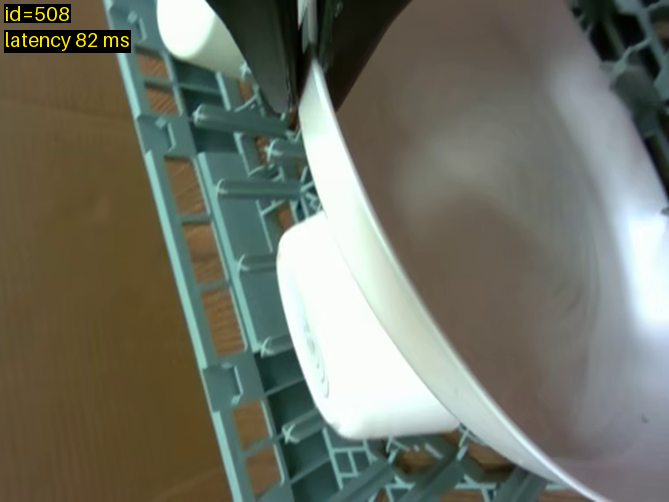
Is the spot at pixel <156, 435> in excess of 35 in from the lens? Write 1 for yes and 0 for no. 0
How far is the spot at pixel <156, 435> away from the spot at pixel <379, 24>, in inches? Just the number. 16.4
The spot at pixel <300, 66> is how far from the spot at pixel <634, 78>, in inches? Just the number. 7.3
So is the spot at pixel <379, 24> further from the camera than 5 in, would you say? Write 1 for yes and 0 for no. 0
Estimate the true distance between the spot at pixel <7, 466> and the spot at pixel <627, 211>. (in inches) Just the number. 16.1
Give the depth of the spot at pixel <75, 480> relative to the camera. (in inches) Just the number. 13.3
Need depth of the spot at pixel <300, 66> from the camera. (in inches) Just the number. 3.1
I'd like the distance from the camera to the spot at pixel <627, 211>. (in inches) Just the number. 7.1
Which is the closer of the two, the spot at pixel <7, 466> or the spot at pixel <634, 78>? spot at pixel <634, 78>
